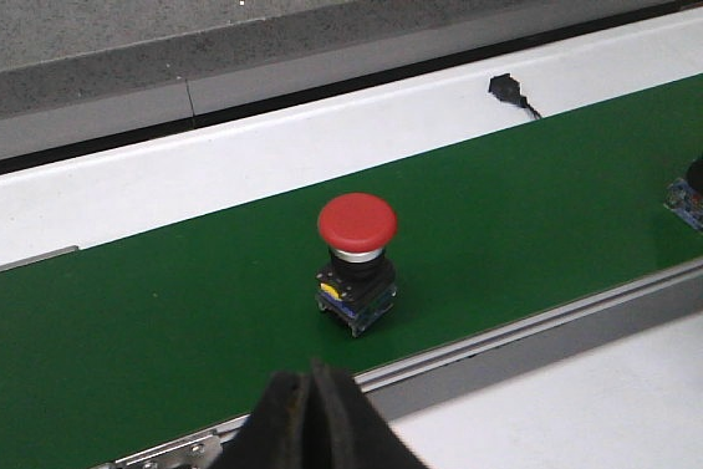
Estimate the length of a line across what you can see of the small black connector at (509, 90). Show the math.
Real span ≈ 5.3 cm
Opposite edges: (493, 78), (538, 112)
Span in pixels = √((538 − 493)² + (112 − 78)²) = 56 px
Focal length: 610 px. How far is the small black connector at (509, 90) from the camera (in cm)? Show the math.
Depth = focal length × real span ÷ span in pixels = 610 × 5.3 ÷ 56 = 57.7 cm
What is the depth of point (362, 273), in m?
0.305
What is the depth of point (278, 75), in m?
0.567
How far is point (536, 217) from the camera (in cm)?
39.2
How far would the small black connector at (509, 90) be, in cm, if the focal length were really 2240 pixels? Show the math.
Depth = focal length × real span ÷ span in pixels = 2240 × 5.3 ÷ 56 = 212.0 cm
